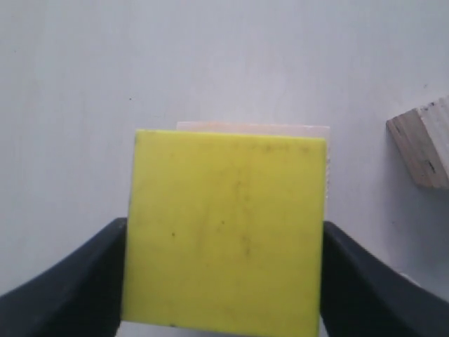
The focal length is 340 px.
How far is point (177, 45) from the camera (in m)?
0.27
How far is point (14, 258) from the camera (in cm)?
27.3
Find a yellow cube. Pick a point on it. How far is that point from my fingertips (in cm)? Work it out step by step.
Where the fingertips would meet: pixel (228, 244), depth ≈ 12.0 cm
Yellow cube: pixel (223, 246), depth ≈ 9.6 cm
Forward = object depth - fingertip depth = 9.6 - 12.0 = -2.4 cm
Right of the fingertips ≈ -0.2 cm
Down from the fingertips ≈ -0.6 cm
Straight-line distance = √(forward² + right² + down²) = √((-2.4)² + (-0.2)² + (-0.6)²) = 2.5 cm
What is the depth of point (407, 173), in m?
0.24
